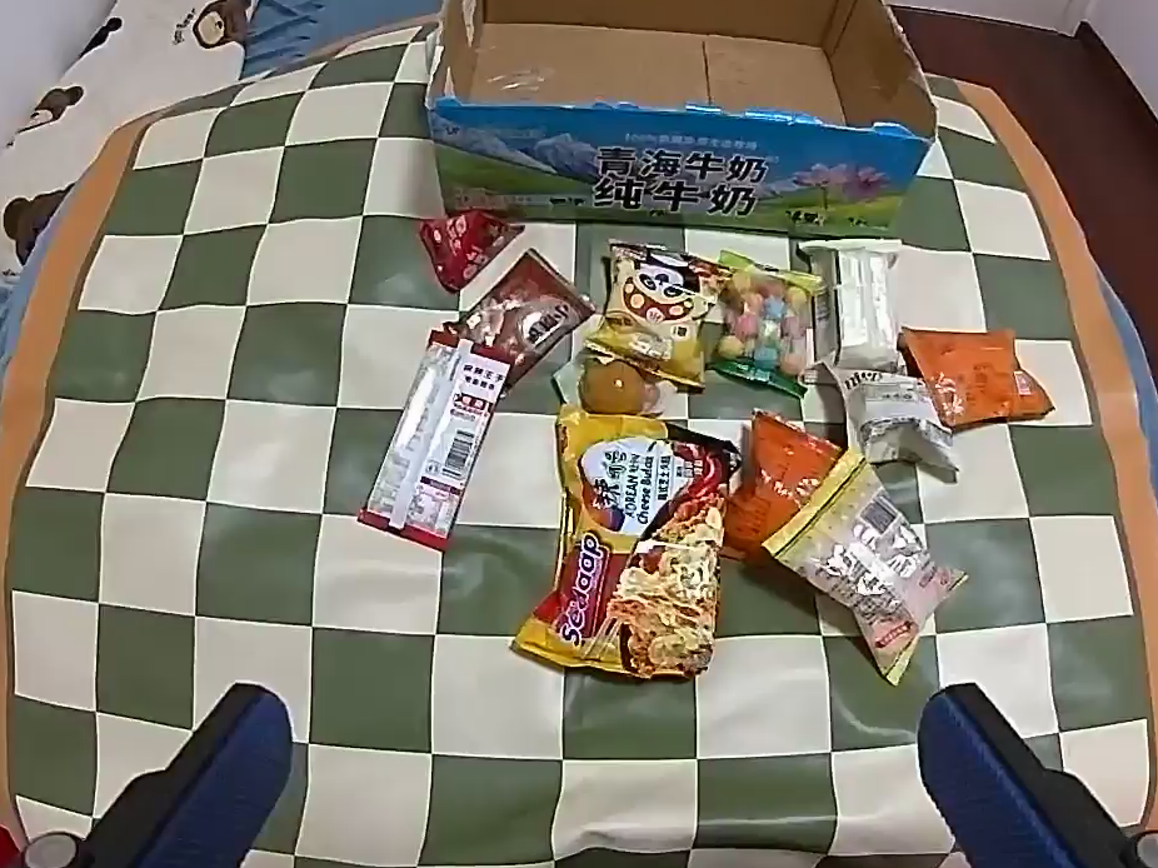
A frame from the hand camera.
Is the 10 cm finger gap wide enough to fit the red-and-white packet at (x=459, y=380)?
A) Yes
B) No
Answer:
A
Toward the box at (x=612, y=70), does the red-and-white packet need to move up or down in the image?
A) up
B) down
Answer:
A
